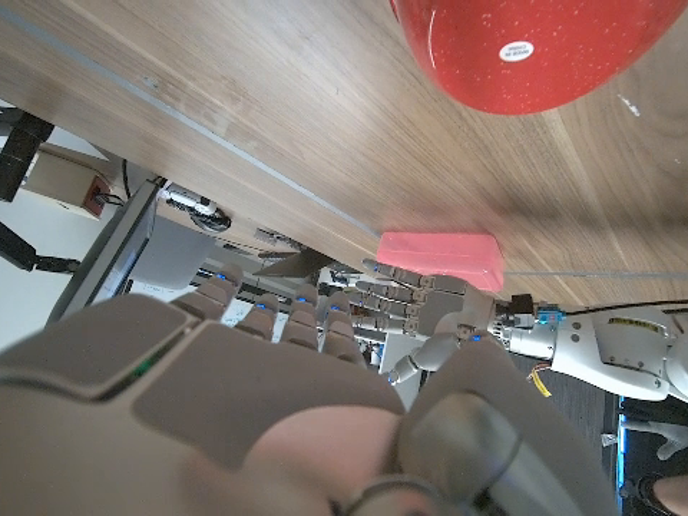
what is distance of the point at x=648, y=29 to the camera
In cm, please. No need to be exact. approx. 13cm
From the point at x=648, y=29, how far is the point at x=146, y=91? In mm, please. approx. 435mm
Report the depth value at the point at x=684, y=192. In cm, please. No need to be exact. approx. 28cm
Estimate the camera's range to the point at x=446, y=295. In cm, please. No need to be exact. approx. 43cm
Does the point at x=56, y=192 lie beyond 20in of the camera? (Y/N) Y
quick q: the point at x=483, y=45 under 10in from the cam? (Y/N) Y
